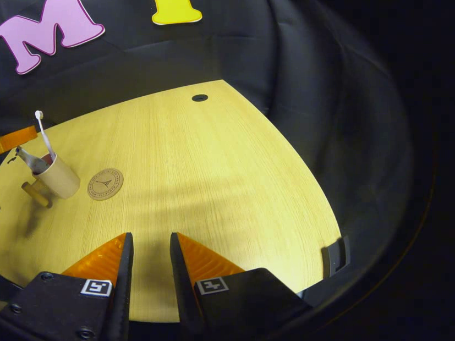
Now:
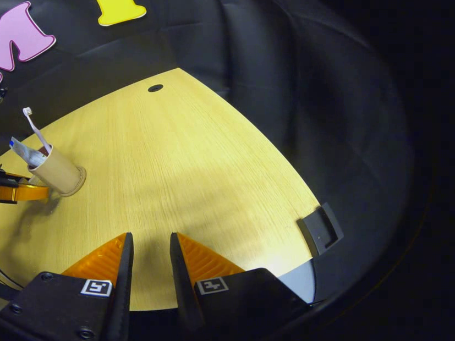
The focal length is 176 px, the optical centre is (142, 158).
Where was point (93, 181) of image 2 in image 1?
[130, 186]
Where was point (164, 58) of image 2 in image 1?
[211, 67]
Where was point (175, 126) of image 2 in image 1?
[222, 141]
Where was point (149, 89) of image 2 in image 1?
[193, 97]
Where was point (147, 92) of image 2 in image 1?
[190, 100]
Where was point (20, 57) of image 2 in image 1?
[64, 42]
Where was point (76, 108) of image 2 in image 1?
[113, 103]
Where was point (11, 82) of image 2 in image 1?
[50, 66]
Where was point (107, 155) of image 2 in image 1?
[148, 160]
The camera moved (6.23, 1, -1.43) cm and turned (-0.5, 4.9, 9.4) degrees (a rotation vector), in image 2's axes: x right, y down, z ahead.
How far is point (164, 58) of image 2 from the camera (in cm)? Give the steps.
Match in image 1: (211, 67)
Lens distortion: too large to triangulate
Depth ≈ 57.8 cm
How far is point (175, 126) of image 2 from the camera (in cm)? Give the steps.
Match in image 1: (222, 141)
Lens distortion: too large to triangulate
Depth ≈ 38.7 cm
